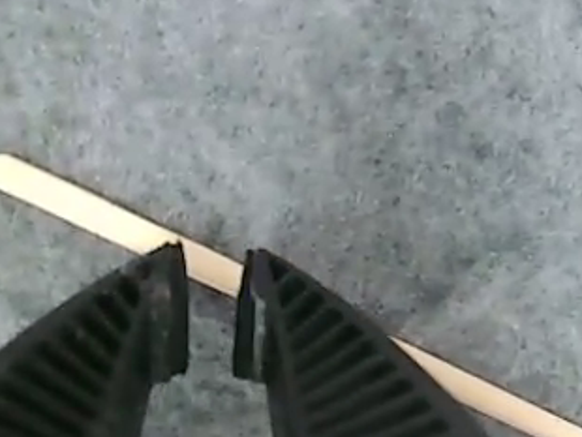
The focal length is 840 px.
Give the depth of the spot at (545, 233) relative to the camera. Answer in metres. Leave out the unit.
0.178

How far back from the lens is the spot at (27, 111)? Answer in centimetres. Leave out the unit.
13.6

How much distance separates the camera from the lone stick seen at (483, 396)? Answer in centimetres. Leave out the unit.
16.9

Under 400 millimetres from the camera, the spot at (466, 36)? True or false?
true

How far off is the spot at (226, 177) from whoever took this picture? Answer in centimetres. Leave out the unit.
15.1

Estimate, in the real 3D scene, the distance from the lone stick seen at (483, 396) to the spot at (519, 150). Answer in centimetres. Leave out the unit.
4.9

